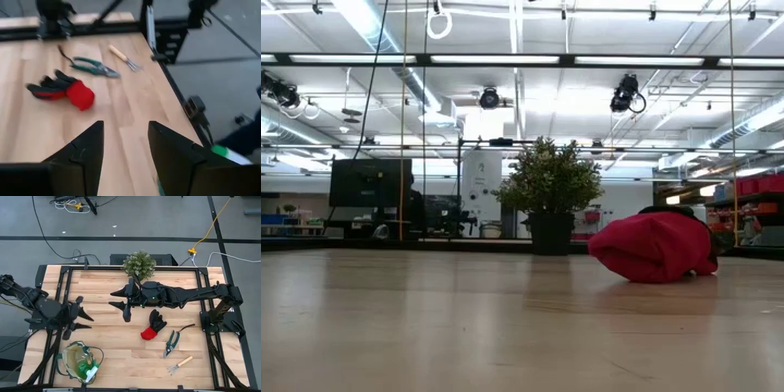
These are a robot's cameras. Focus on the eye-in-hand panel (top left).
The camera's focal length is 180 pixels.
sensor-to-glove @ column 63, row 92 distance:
18.6 inches
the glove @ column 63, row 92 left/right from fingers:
Left: 5.4 inches
